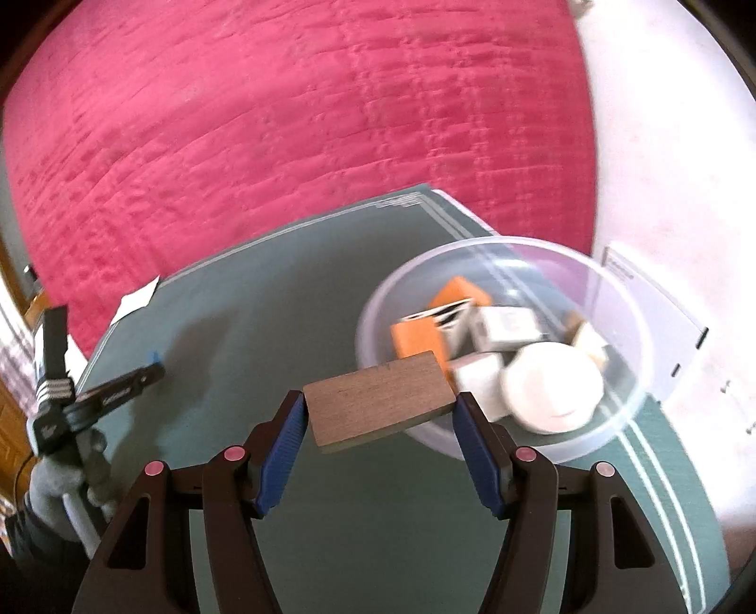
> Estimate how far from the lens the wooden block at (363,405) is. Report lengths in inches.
4.5 inches
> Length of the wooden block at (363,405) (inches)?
2.3 inches
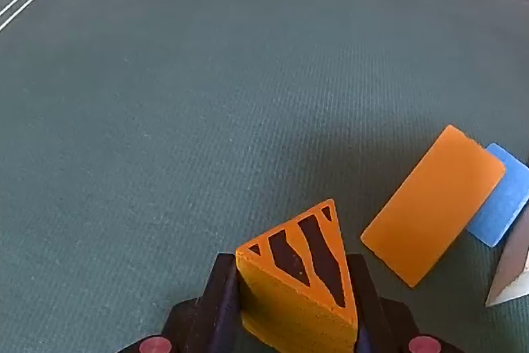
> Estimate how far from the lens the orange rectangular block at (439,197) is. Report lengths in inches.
6.1 inches
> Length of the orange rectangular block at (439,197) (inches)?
2.3 inches
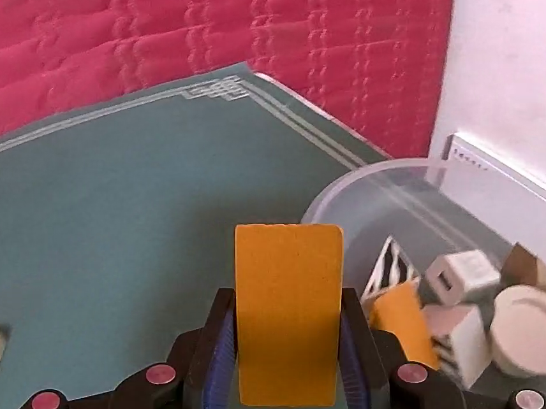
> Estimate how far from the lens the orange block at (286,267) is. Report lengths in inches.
4.1 inches
